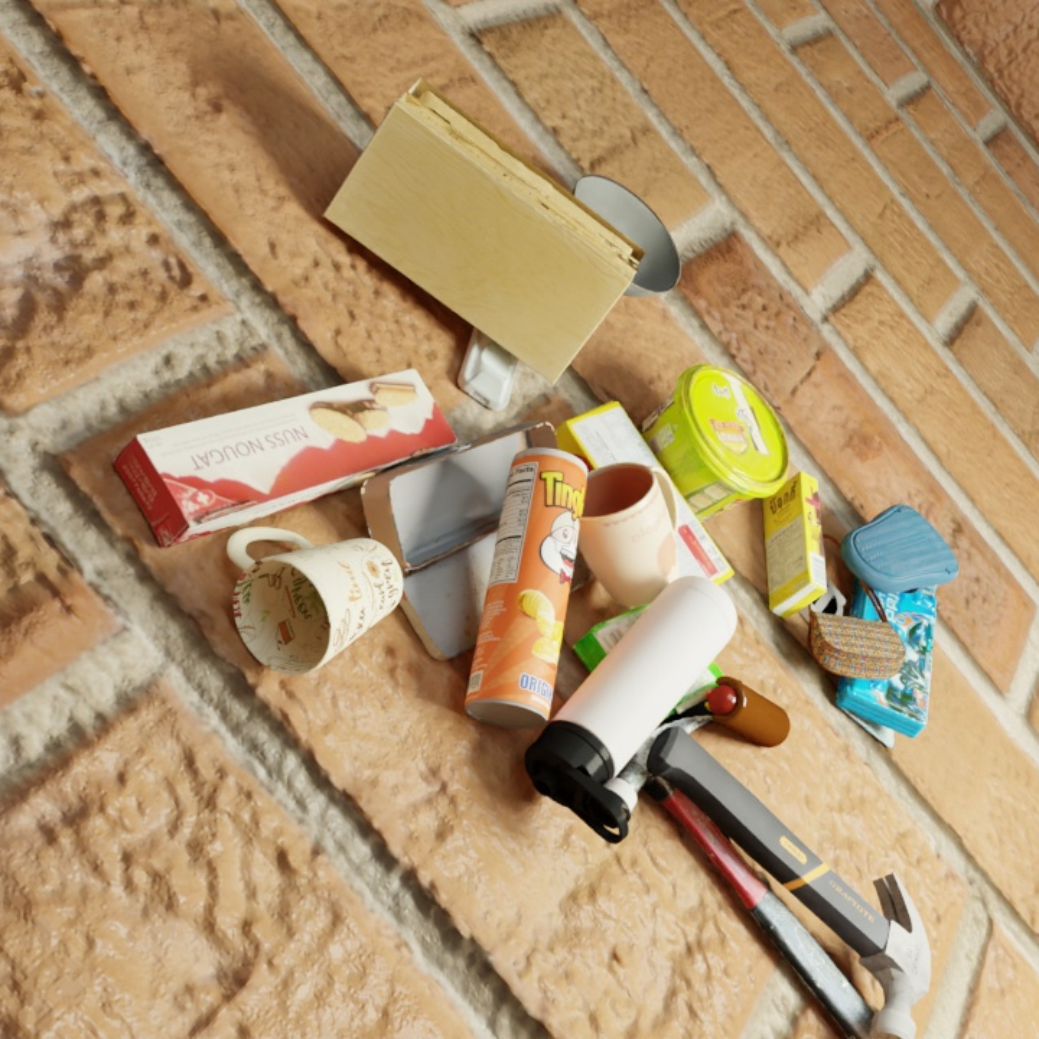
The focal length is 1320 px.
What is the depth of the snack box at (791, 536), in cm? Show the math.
Opposite edges: (788, 480), (799, 612)
Actual size across the view ≈ 13.6 cm
Size in the image = √((799 − 788)² + (612 − 480)²) = 132 px
Distance from the camera = focal length × actual size / size in the image = 1320 × 13.6 / 132 = 136.0 cm
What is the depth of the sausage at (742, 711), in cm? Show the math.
Opposite edges: (708, 691), (785, 739)
Actual size across the view ≈ 7.9 cm
Size in the image = √((785 − 708)² + (739 − 691)²) = 91 px
Distance from the camera = focal length × actual size / size in the image = 1320 × 7.9 / 91 = 114.6 cm
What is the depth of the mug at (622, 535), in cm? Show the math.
Opposite edges: (628, 462), (628, 607)
Actual size across the view ≈ 12.3 cm
Size in the image = 607 − 462 = 145 px
Distance from the camera = focal length × actual size / size in the image = 1320 × 12.3 / 145 = 112.0 cm
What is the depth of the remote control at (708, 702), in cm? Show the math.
Opposite edges: (669, 722), (733, 678)
Actual size across the view ≈ 6.9 cm
Size in the image = √((733 − 669)² + (722 − 678)²) = 78 px
Distance from the camera = focal length × actual size / size in the image = 1320 × 6.9 / 78 = 116.8 cm
